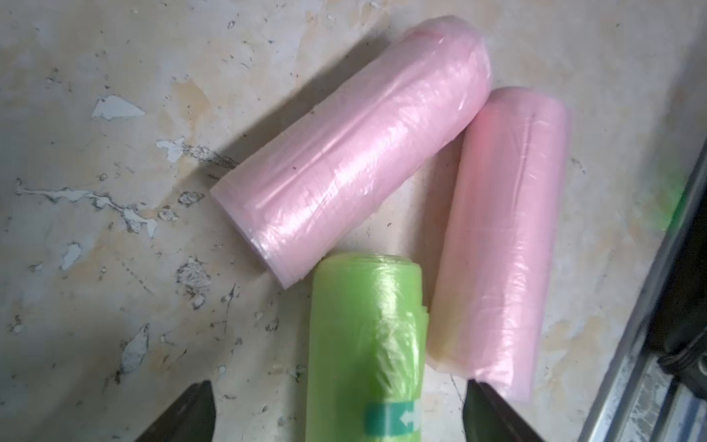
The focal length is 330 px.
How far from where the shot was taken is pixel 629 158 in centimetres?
24.3

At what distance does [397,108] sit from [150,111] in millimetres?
115

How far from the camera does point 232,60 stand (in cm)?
16.8

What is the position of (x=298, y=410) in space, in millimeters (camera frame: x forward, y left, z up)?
(157, 26, -83)

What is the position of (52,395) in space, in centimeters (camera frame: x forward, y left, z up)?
(13.1, 12.0, -6.5)

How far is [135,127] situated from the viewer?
0.151 metres

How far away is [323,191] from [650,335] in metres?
0.246

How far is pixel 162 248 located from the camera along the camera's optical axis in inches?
5.85

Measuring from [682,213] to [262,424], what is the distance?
31.5cm

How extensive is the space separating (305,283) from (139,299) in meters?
0.073

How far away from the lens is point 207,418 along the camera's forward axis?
9.1 cm

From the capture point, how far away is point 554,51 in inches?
9.25

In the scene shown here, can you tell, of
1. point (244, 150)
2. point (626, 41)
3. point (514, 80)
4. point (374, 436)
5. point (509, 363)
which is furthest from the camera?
point (626, 41)

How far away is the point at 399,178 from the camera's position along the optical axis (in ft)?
0.493

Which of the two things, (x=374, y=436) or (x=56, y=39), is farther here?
(x=56, y=39)

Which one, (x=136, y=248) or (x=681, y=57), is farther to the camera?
(x=681, y=57)

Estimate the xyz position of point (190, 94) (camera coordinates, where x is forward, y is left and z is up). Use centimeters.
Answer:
(16.0, 8.0, 5.8)

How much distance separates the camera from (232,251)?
0.515 ft

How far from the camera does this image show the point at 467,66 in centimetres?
15.3

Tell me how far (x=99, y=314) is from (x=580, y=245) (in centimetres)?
26.7

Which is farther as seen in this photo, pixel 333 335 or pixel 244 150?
pixel 244 150

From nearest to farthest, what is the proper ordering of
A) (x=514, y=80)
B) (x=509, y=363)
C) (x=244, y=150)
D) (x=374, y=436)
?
(x=374, y=436), (x=509, y=363), (x=244, y=150), (x=514, y=80)

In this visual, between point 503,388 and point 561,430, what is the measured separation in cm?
9.8
